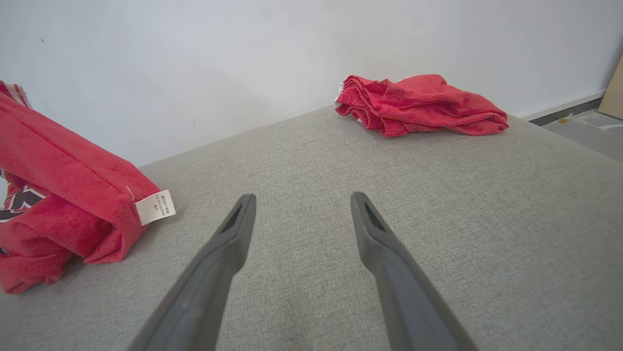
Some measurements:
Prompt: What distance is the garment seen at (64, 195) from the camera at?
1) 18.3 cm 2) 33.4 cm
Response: 1) 18.3 cm

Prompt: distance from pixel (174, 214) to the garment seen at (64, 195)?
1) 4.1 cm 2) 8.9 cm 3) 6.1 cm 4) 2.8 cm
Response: 2) 8.9 cm

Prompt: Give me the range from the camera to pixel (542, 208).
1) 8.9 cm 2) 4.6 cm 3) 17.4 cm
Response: 3) 17.4 cm

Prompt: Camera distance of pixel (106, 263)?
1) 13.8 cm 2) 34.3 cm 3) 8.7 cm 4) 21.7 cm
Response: 4) 21.7 cm

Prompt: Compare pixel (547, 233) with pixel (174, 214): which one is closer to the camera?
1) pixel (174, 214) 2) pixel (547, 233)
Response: 2) pixel (547, 233)

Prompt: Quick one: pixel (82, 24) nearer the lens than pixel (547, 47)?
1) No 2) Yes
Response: 2) Yes

